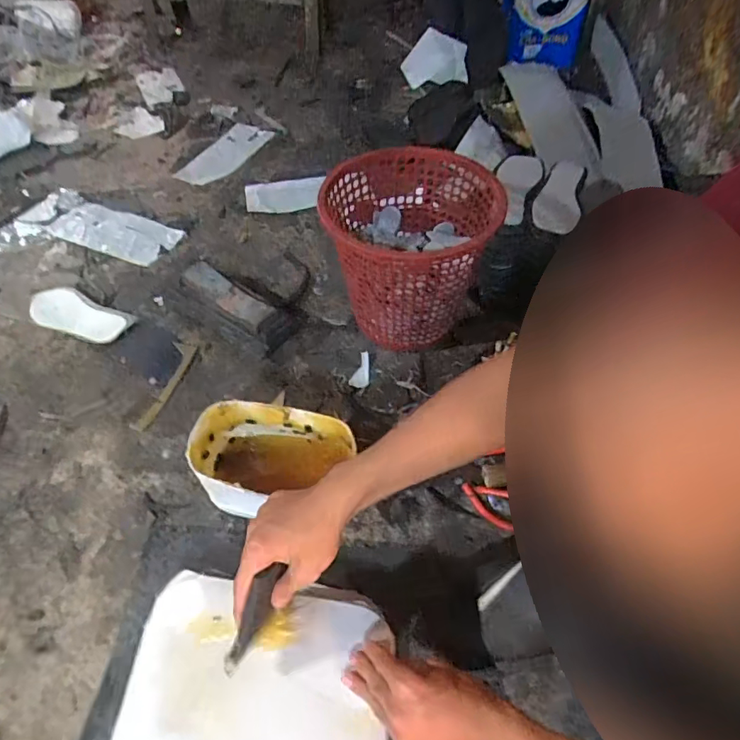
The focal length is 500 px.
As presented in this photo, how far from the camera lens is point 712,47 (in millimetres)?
903

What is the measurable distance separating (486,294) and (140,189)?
2.806ft

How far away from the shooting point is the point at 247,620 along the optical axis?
466 millimetres

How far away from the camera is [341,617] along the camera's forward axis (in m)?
0.529

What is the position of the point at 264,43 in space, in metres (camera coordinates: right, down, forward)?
(-0.412, -1.269, 1.944)

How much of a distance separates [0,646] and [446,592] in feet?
1.718

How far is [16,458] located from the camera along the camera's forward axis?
2.369 ft

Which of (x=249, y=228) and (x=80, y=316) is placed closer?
(x=80, y=316)

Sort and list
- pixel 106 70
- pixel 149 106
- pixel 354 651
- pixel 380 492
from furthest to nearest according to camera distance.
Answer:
pixel 106 70, pixel 149 106, pixel 354 651, pixel 380 492

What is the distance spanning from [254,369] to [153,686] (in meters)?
0.454

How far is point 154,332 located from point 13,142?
845 millimetres

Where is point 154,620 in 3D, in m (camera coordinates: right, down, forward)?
(-0.234, 0.273, 0.545)

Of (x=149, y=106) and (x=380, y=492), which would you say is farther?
(x=149, y=106)

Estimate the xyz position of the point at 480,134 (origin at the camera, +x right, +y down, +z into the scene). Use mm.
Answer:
(253, -538, 1141)

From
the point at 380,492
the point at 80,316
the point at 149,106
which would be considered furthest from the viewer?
the point at 149,106

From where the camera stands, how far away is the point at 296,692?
19.22 inches

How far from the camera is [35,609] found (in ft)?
1.975

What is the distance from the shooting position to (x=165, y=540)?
647 mm

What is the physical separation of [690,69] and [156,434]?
3.881 ft

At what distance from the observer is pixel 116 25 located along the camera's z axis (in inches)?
70.75

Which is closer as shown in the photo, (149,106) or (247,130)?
(247,130)

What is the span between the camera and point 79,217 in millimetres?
1087

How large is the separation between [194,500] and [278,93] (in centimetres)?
111.3
